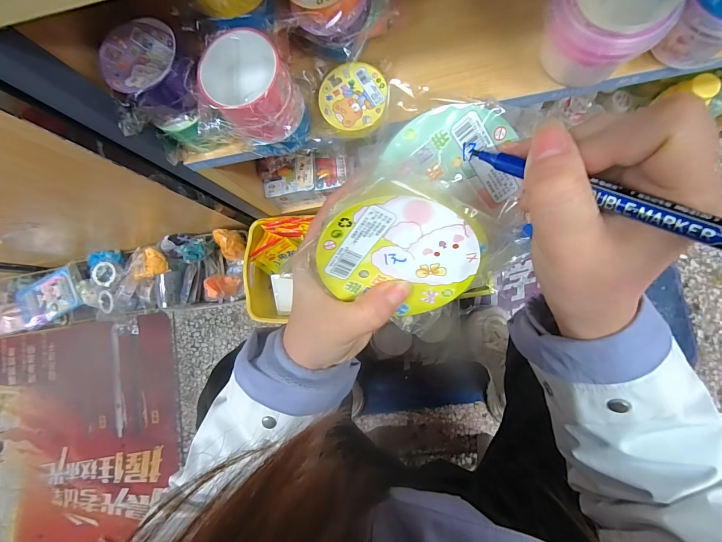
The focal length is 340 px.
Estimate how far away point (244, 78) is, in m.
0.337
